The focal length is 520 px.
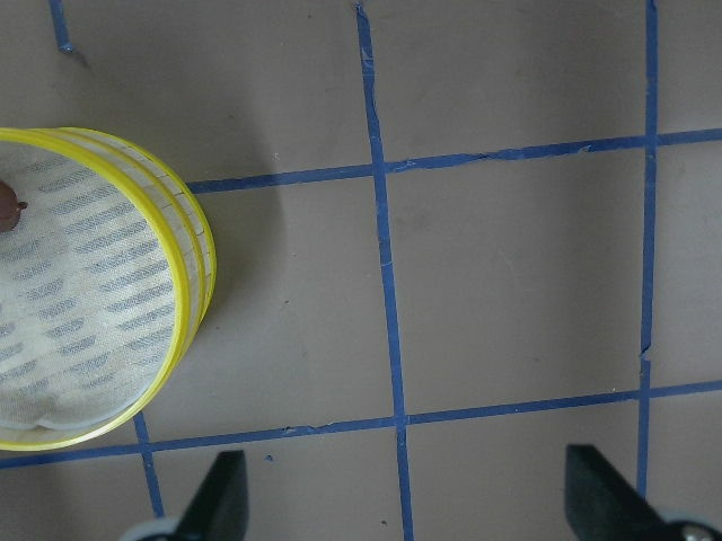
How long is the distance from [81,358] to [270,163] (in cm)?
21.1

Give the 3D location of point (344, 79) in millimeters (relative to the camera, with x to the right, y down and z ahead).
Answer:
(-19, -155, 431)

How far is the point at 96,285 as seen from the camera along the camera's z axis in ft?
1.24

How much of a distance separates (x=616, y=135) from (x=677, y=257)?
128mm

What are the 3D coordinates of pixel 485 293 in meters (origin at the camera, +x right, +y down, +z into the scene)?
(0.107, 0.024, 0.475)

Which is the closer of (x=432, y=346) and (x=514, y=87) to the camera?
(x=514, y=87)

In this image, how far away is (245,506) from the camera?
5.75 inches

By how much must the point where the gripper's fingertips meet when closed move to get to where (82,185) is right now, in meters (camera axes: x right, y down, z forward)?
(-0.208, -0.117, 0.201)

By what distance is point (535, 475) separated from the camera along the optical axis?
1.705 ft

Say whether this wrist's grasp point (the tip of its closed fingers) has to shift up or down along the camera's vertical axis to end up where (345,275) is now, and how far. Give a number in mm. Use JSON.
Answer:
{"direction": "up", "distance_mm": 52}

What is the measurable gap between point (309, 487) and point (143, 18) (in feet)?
1.46

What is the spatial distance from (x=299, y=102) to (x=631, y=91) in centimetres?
28.0

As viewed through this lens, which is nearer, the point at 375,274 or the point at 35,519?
the point at 375,274

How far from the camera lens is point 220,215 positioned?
452 mm

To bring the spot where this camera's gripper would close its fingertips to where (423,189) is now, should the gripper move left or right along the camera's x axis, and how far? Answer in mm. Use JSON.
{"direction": "right", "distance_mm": 37}

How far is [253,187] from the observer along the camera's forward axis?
44.7 cm

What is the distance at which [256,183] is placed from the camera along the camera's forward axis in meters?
0.45

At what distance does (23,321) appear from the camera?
1.243 ft

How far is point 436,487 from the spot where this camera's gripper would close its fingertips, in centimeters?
39.7

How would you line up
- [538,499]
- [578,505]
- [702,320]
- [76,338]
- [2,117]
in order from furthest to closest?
[538,499], [702,320], [2,117], [76,338], [578,505]

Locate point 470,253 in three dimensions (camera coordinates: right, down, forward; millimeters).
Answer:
(92, -13, 465)

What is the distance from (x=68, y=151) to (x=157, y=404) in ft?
0.86

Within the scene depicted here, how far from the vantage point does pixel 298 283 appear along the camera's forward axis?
1.534 ft

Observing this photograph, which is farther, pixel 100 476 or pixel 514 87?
pixel 100 476

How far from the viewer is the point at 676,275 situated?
0.48m

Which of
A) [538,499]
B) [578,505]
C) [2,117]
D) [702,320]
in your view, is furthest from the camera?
[538,499]

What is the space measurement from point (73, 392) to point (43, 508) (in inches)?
8.17
